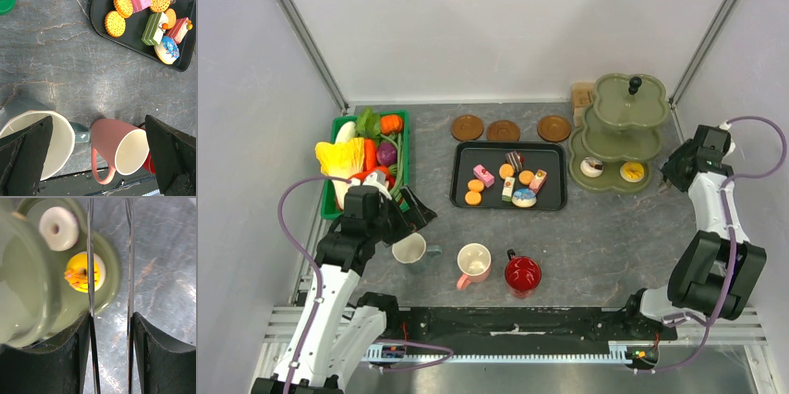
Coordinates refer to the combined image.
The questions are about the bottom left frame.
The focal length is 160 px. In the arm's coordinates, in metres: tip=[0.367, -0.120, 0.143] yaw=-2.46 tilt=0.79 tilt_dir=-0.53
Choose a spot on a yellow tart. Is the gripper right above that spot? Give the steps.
Yellow tart: at (83, 272)
Going straight down, the gripper lands at: (137, 295)
Offset right in the image ≈ -0.082 m
Offset up in the image ≈ 0.038 m
Image right, in the arm's axes = (cos(yaw), sin(yaw)) = (cos(-2.46), sin(-2.46)) = (-0.777, -0.630)
Image up, in the arm's axes = (-sin(yaw), cos(yaw)) = (0.630, -0.777)
Move = offset right × image right + offset up × image up = -0.082 × (-0.777, -0.630) + 0.038 × (0.630, -0.777) = (0.088, 0.022) m
Target = tip + move = (0.367, -0.120) + (0.088, 0.022) = (0.455, -0.098) m
Distance to move = √(0.088² + 0.022²) = 0.091 m
Lined up (within 0.02 m)? 0.091 ≥ 0.02, so no
